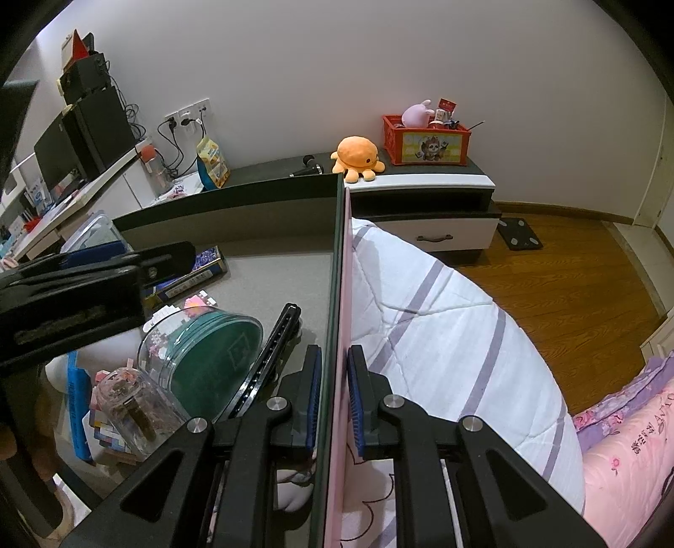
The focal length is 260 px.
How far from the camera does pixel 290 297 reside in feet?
0.58

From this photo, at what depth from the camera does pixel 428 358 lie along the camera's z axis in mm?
138

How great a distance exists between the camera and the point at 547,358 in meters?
0.73

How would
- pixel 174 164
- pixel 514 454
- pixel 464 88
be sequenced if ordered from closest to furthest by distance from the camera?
pixel 514 454 < pixel 464 88 < pixel 174 164

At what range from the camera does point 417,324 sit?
0.15 meters

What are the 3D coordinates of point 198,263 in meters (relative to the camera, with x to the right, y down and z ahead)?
(-0.107, -0.020, 0.188)

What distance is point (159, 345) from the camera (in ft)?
0.33

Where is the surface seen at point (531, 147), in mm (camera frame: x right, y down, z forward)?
(1095, -774, 946)

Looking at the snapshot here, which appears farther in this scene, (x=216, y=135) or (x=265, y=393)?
(x=216, y=135)

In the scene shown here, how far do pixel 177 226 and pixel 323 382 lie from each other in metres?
0.21

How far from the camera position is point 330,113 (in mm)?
928

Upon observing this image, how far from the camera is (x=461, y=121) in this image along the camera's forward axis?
0.92 metres

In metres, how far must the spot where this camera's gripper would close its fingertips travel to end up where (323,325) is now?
0.04

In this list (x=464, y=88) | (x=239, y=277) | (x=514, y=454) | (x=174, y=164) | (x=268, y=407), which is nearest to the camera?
(x=514, y=454)

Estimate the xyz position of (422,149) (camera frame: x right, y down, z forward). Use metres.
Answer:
(0.350, -0.536, 0.859)

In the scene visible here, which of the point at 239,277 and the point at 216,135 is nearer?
the point at 239,277

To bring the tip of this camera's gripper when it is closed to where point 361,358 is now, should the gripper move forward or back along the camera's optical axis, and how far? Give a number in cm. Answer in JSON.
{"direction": "back", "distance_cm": 2.9}

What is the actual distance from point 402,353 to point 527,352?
8.7cm

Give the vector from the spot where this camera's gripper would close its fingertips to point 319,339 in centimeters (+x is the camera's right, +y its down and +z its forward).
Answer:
(-0.8, -0.6, 2.5)

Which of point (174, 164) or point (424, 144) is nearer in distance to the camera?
point (424, 144)

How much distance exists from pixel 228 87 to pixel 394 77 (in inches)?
27.64

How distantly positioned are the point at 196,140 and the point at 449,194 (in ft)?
3.67

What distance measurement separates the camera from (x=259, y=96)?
843 mm

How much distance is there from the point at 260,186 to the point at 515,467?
0.21m

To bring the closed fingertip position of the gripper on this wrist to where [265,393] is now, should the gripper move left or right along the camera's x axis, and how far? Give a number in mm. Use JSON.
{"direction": "left", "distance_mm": 37}

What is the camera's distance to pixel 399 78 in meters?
0.79

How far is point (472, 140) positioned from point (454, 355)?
1.30m
